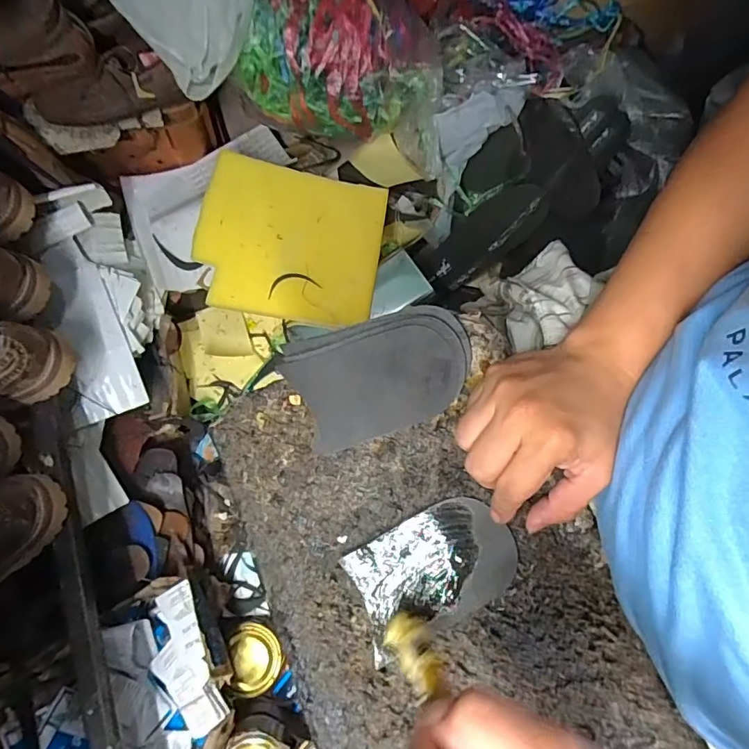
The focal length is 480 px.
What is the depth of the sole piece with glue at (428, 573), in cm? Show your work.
Endpoints: (366, 611), (511, 530)
Physical size ≈ 11.9 cm
Size in pixels = √((511 − 366)² + (611 − 530)²) = 166 px
Depth = focal length × physical size / size in pixels = 480 × 11.9 / 166 = 34.4 cm
